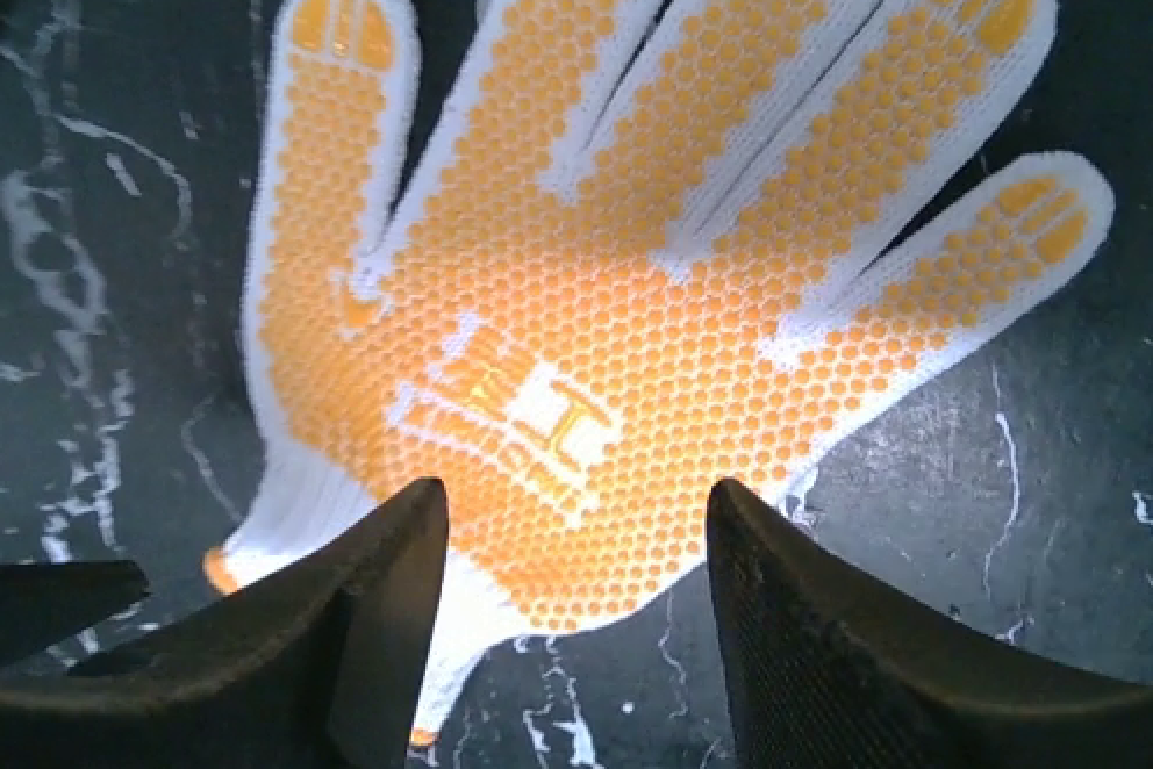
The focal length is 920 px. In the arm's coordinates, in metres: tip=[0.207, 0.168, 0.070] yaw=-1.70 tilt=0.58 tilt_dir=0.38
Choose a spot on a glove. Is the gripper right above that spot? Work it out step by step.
Glove: at (624, 298)
Going straight down, the gripper lands at: (654, 388)
Gap right in the picture ≈ -0.008 m
Gap up in the picture ≈ 0.019 m
Picture right, in the arm's axes = (cos(yaw), sin(yaw)) = (cos(-1.70), sin(-1.70)) = (-0.129, -0.992)
Picture up, in the arm's axes = (-sin(yaw), cos(yaw)) = (0.992, -0.129)
Move = gap right · picture right + gap up · picture up = -0.008 · (-0.129, -0.992) + 0.019 · (0.992, -0.129) = (0.020, 0.005) m
Goal = tip + move = (0.207, 0.168) + (0.020, 0.005) = (0.227, 0.173) m
Length of the move = √(0.020² + 0.005²) = 0.021 m
Lined up (within 0.02 m)? 0.021 ≥ 0.02, so no
